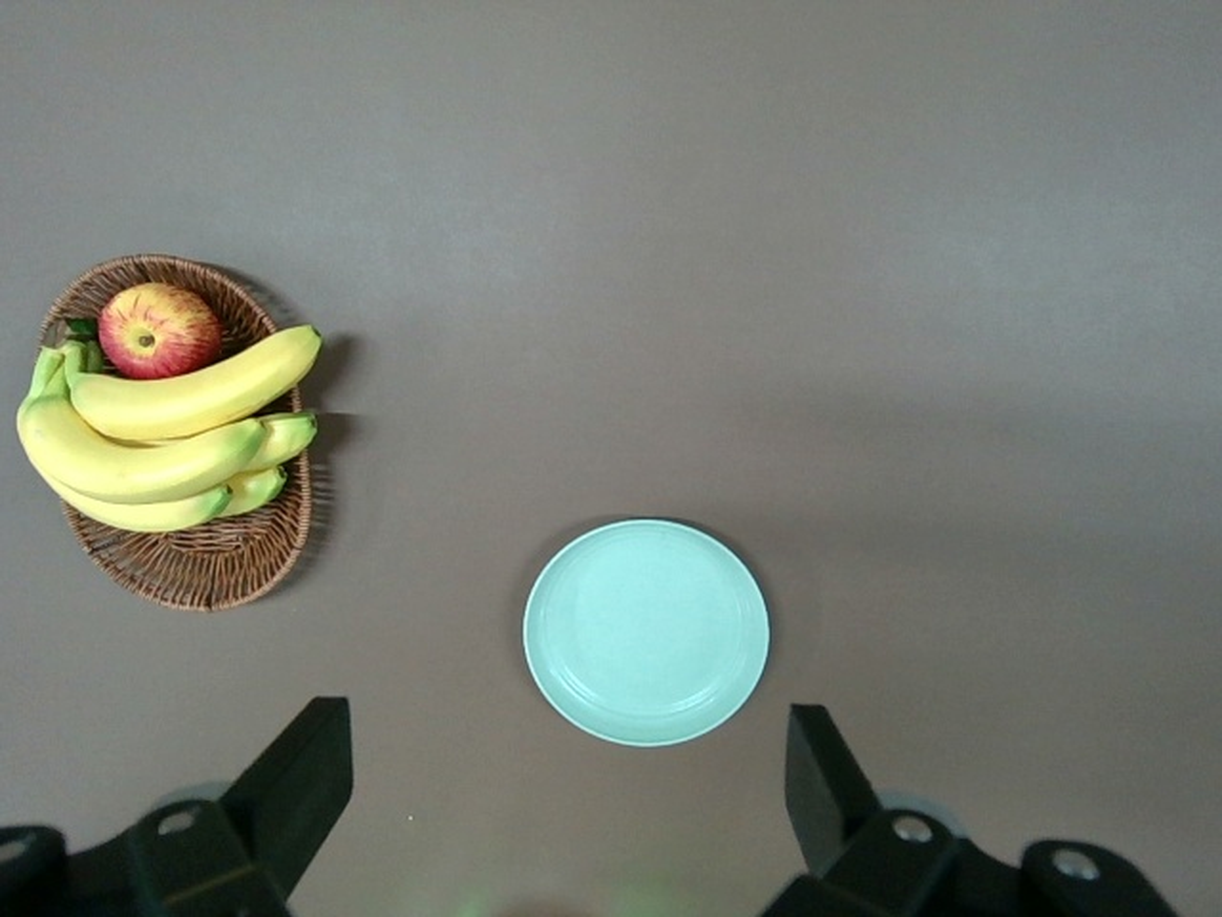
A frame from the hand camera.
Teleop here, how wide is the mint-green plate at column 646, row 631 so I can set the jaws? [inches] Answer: 7.9 inches
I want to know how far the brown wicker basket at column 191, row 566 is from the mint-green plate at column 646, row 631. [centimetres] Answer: 38.3 centimetres
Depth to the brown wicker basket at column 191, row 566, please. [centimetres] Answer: 61.3 centimetres
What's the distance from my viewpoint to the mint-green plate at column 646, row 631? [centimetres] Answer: 62.1 centimetres
